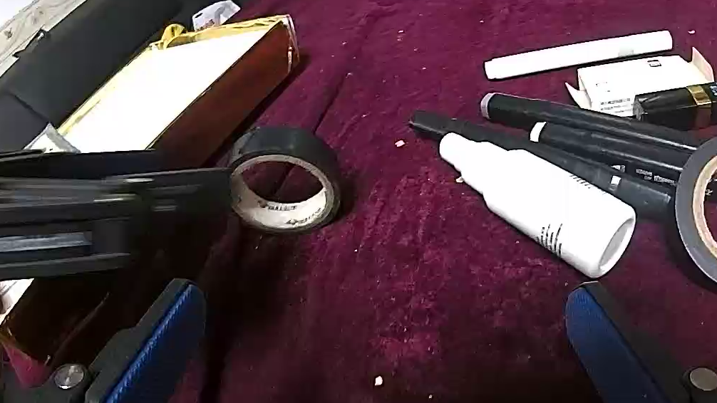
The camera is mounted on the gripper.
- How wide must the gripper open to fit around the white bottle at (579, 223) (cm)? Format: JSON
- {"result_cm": 2.8}
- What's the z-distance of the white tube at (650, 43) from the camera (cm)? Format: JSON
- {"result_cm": 23.1}
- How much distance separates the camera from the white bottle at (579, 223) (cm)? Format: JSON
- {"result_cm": 14.2}
